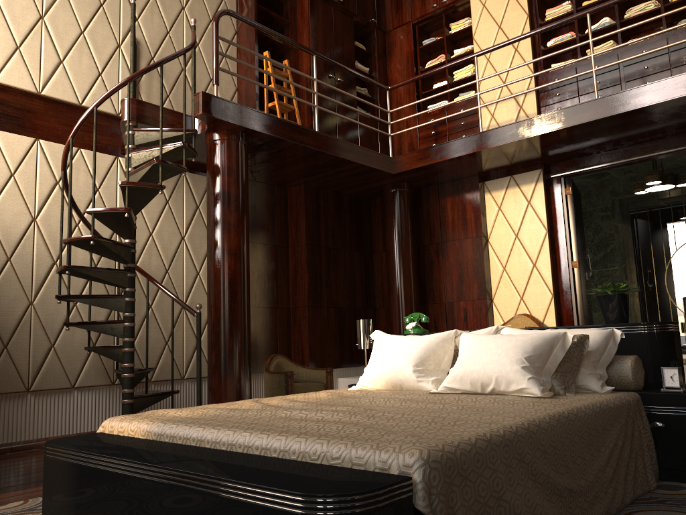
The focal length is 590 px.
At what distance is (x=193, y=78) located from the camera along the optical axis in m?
4.33

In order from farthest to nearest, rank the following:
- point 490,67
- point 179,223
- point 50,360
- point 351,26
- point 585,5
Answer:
point 351,26 > point 490,67 > point 585,5 > point 179,223 > point 50,360

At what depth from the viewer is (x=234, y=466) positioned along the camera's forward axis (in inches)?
57.5

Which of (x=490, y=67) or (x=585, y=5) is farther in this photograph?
(x=490, y=67)

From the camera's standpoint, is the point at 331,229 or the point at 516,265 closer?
the point at 516,265

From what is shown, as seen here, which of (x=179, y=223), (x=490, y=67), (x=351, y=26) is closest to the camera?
(x=179, y=223)

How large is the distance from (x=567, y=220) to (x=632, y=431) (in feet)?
11.3

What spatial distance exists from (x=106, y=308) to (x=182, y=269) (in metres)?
1.12

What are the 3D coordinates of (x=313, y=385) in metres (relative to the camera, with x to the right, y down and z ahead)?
(-0.25, 1.06, 4.92)

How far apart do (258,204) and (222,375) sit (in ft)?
6.86

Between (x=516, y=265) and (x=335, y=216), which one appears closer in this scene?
(x=516, y=265)

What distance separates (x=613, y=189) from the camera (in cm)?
658

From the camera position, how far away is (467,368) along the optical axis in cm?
249

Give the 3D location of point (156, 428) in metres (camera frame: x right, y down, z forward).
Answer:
(-0.62, 0.57, 1.97)

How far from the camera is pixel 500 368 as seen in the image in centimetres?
239

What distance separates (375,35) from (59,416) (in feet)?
16.7

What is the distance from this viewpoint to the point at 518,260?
5.56 meters

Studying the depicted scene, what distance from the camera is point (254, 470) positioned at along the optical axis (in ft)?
4.61

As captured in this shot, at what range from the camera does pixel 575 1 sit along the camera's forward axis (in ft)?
18.1

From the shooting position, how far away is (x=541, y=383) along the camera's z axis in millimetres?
2330

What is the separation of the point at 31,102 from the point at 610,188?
573 cm

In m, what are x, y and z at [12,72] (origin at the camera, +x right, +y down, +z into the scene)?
(-2.32, -1.30, 4.16)

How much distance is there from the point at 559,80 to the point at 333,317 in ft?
9.78
